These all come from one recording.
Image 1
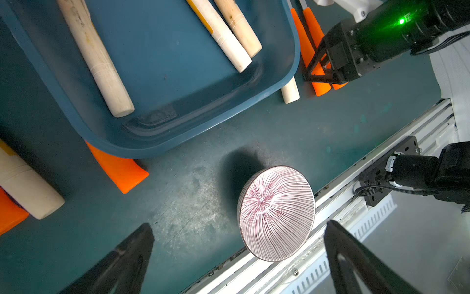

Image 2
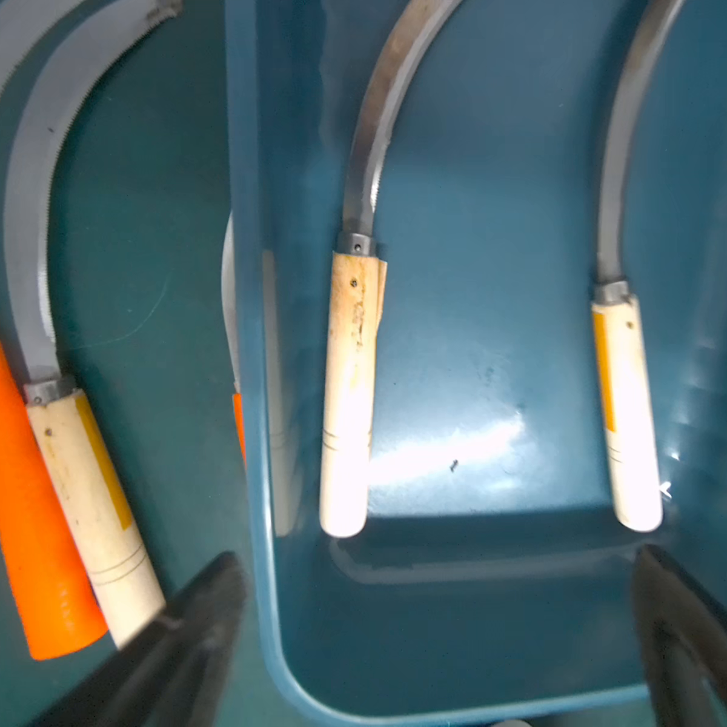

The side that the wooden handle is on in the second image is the left.
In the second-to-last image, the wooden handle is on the left.
